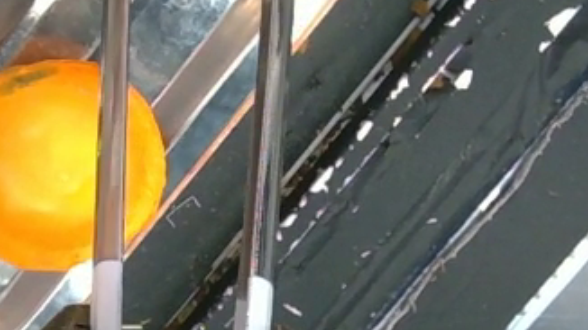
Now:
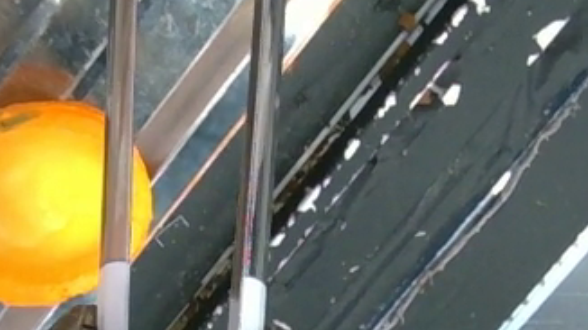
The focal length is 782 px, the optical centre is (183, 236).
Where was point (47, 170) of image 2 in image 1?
[62, 130]
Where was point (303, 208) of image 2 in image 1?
[315, 189]
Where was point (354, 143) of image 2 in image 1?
[366, 125]
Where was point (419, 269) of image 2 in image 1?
[431, 256]
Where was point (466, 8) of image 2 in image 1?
out of view
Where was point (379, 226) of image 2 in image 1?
[391, 210]
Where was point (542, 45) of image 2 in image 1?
[553, 33]
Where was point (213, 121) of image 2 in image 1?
[227, 93]
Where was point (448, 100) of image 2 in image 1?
[460, 84]
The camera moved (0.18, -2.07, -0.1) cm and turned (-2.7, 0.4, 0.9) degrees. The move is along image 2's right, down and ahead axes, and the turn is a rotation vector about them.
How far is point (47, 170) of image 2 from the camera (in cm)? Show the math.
In image 1: (62, 130)
Lens distortion: small
Without the rotation = (62, 130) rotated by (2.7, -0.4, -0.9) degrees = (54, 94)
Shift in y = 94 − 170 = -76 px
Pixels from centre = 94 − 236 = -142 px
Depth = (focal length × move down − pixels from centre × move ahead) / shift = (782 × (-2.07) − (-142) × (-0.1)) / (-76) = (-1618.74 − 14.2) / (-76) = -1632.94 / (-76) = 21.5 cm
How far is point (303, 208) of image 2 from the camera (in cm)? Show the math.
In image 1: (315, 189)
Lens distortion: small
Without the rotation = (315, 189) rotated by (2.7, -0.4, -0.9) degrees = (309, 150)
Shift in y = 150 − 208 = -58 px
Pixels from centre = 150 − 236 = -86 px
Depth = (focal length × move down − pixels from centre × move ahead) / shift = (782 × (-2.07) − (-86) × (-0.1)) / (-58) = (-1618.74 − 8.6) / (-58) = -1627.34 / (-58) = 28.1 cm
